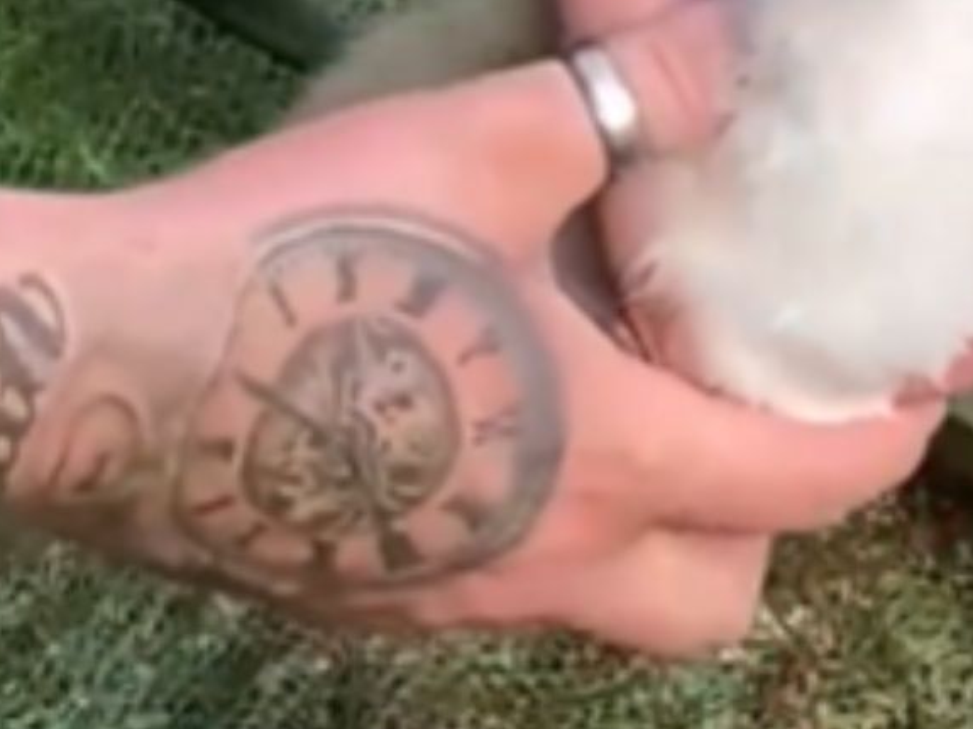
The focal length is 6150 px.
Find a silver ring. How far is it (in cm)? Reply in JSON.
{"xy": [608, 104], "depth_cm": 111.3}
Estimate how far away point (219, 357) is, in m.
1.102
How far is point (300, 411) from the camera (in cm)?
111.5
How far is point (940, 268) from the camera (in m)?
1.116
